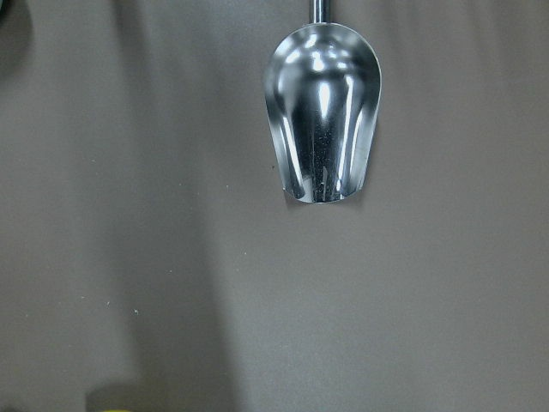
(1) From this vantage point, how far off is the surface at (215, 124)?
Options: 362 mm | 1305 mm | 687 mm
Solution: 362 mm
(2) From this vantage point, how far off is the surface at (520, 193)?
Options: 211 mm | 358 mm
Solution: 358 mm
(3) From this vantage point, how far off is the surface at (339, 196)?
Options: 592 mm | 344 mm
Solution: 344 mm
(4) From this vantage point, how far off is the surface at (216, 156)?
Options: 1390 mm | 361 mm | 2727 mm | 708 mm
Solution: 361 mm
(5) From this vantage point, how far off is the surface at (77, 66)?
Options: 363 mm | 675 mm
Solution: 363 mm
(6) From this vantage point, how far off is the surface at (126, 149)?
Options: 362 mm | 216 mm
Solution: 362 mm
